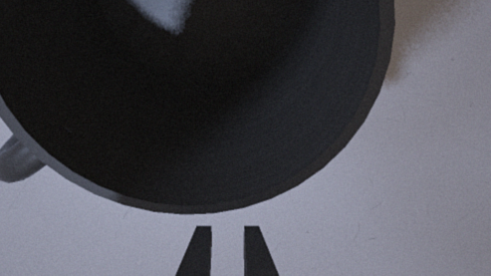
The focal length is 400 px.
Query: How much does the wrist need to advance for the fingertips to be even with the mug at (176, 50)? Roughly is fine.
Result: 65 mm
Query: How much does the wrist need to advance for the fingertips to be even with the point at (484, 243)? Roughly is fine.
Result: 72 mm
Query: How much does the wrist need to advance for the fingertips to be even with the point at (58, 193)? Roughly is fine.
Result: 71 mm
Query: How much does the wrist need to advance for the fingertips to be even with the point at (484, 71)? Roughly is fine.
Result: 70 mm
Query: The mug at (176, 50): does the gripper go up or down in its camera picture to point straight at it?
Result: up
Query: Tell me the sideways distance I'd have to cover to line up with the mug at (176, 50). Roughly is fine.
Result: 21 mm left
Query: Report the horizontal and vertical correction that brings the gripper in line with the point at (484, 243). Roughly is fine.
Result: 140 mm right, 78 mm down
